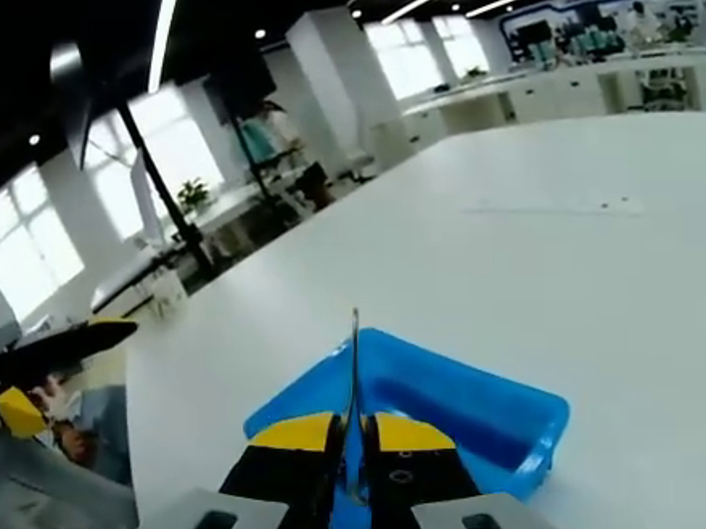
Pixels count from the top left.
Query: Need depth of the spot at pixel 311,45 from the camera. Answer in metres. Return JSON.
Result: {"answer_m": 3.52}
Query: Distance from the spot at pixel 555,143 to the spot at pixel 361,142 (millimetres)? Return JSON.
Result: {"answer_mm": 3533}
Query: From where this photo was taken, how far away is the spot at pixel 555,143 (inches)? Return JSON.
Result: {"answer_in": 24}
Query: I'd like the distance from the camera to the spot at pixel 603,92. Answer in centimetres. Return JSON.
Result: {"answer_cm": 171}
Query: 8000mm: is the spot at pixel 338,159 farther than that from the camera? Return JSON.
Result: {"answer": false}
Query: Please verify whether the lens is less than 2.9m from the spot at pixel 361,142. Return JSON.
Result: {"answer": false}
